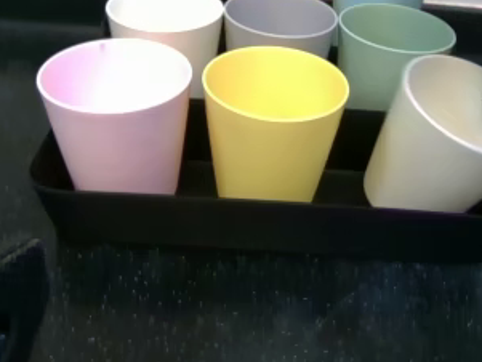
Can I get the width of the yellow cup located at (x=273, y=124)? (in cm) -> 7.0
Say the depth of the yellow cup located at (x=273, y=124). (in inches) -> 10.0
